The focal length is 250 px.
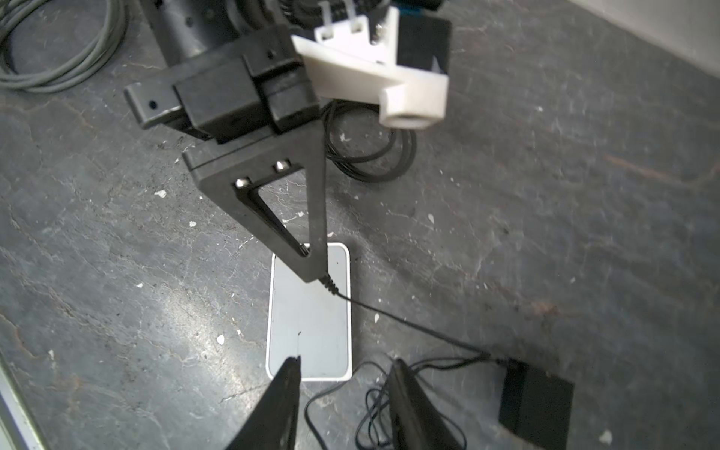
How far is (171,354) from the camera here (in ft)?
0.747

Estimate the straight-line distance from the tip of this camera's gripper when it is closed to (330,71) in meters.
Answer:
0.123

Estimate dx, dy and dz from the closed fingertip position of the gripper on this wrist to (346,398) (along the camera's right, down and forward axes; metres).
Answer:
(0.002, 0.086, 0.118)

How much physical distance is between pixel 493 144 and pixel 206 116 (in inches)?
11.04

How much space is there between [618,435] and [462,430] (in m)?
0.120

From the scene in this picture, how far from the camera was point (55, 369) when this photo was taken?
228 millimetres

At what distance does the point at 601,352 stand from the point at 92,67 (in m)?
0.625

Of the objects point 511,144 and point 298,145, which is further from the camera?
point 511,144

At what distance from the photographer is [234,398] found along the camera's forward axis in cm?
21.6

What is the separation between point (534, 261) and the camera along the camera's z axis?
0.775ft

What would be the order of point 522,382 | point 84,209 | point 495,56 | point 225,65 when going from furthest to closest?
1. point 495,56
2. point 84,209
3. point 522,382
4. point 225,65

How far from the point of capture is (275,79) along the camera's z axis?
99mm

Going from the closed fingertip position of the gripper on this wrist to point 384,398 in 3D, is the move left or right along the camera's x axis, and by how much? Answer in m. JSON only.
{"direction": "right", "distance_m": 0.034}

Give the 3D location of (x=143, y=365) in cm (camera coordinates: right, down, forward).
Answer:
(-18.1, 11.8, 22.6)

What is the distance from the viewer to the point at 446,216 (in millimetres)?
252

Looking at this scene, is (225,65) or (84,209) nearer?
(225,65)

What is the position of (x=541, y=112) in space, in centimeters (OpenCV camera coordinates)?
(21.9, -11.8, 28.0)

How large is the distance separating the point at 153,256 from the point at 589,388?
408 millimetres

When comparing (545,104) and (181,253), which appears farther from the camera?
(545,104)

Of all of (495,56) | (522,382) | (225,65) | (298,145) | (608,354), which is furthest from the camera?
(495,56)

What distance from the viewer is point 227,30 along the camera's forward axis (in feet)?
0.371

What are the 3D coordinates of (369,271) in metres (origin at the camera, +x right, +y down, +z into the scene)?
(0.023, 0.041, 0.240)

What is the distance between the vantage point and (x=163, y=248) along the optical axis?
0.255 meters

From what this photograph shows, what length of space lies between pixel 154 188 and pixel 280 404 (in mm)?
293

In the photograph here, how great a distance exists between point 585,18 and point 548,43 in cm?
6.3

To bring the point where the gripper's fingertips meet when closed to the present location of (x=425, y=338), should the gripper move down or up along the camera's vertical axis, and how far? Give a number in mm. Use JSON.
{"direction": "down", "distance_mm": 43}

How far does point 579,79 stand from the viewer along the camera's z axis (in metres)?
0.290
